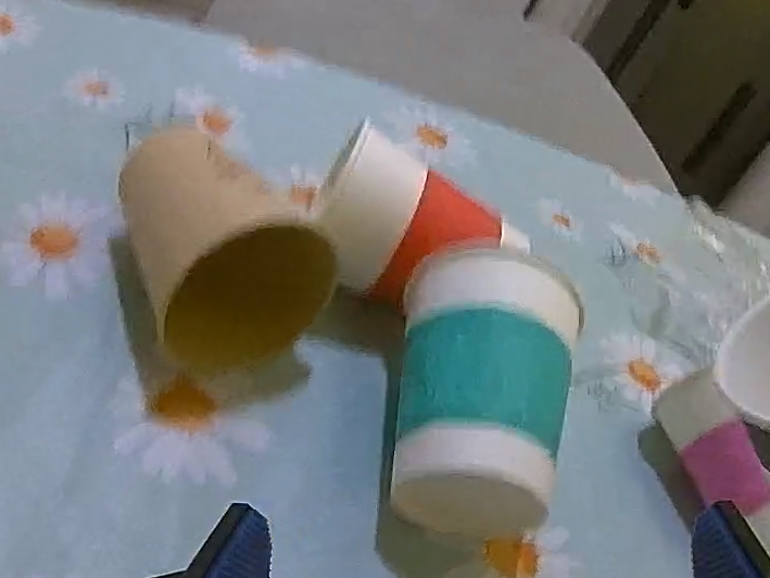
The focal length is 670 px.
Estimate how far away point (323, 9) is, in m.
0.59
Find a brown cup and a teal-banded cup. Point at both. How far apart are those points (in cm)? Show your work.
Brown cup: pixel (238, 272), depth ≈ 24.3 cm
Teal-banded cup: pixel (496, 321), depth ≈ 23.3 cm
Difference in the image plane ≈ 10.0 cm
Depth difference = 24.3 − 23.3 = 1.0 cm
Straight-line distance = √(difference in the image plane² + depth difference²) = √(10.0² + 1.0²) = 10.0 cm
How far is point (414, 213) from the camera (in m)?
0.26
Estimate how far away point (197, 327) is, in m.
0.23
